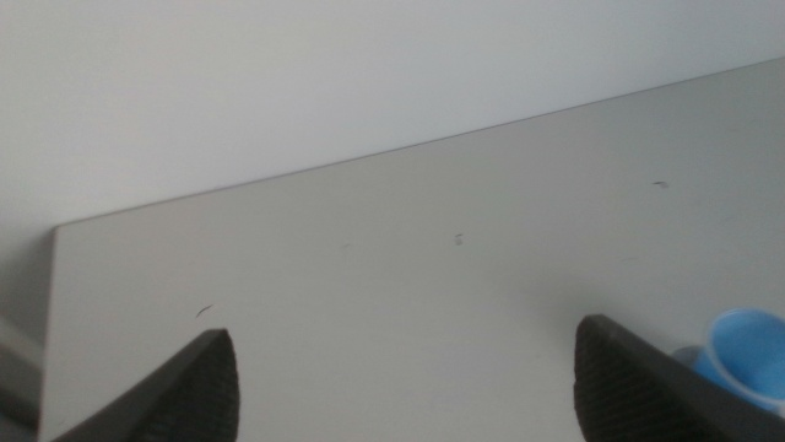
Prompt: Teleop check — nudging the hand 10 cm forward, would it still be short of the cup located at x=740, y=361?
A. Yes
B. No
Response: A.

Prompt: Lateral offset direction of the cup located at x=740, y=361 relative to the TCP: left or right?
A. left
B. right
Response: B.

